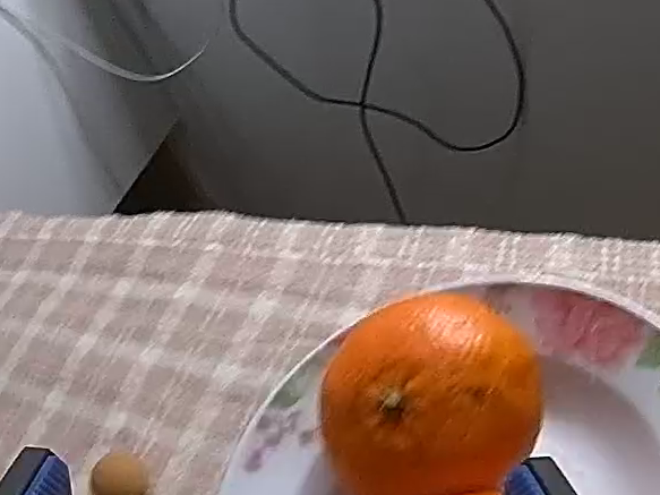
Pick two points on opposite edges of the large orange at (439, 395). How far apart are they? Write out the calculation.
Physical size ≈ 7.1 cm
Edges: (321, 427), (539, 369)
Size in pixels = sqrt((539 - 321)^2 + (427 - 369)^2) = 226 px
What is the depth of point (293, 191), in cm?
78.3
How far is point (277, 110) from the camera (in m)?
0.689
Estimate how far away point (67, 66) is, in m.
0.633
